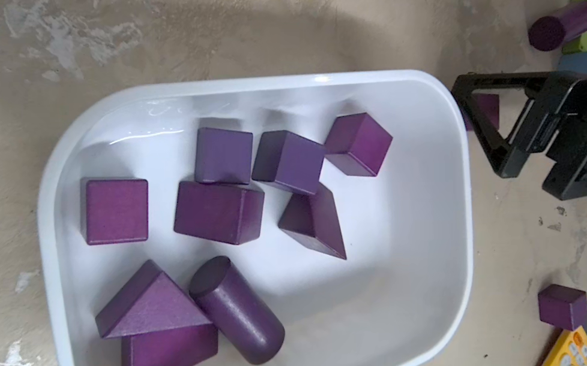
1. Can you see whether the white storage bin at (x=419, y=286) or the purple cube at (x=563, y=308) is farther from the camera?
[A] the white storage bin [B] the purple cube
B
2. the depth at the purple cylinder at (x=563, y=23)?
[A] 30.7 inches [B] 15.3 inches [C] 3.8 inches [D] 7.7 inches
B
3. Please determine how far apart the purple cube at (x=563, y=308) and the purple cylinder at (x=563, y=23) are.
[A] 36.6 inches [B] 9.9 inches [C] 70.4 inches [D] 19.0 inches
B
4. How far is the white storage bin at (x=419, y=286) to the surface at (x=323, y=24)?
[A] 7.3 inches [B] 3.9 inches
A
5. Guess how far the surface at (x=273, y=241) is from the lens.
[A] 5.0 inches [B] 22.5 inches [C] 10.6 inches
C
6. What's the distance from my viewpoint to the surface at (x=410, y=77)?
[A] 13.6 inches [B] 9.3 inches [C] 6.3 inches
B
